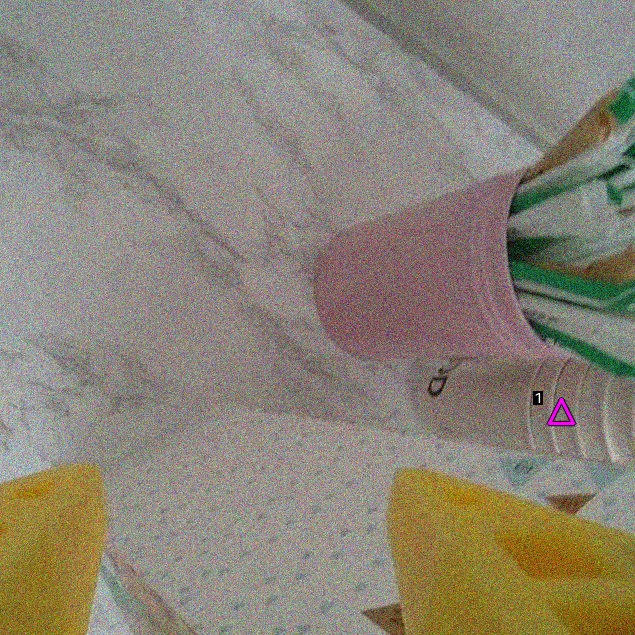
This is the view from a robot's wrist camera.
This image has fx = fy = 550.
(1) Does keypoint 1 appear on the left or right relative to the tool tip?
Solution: Keypoint 1? right.
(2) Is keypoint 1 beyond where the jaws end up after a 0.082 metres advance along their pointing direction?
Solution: yes
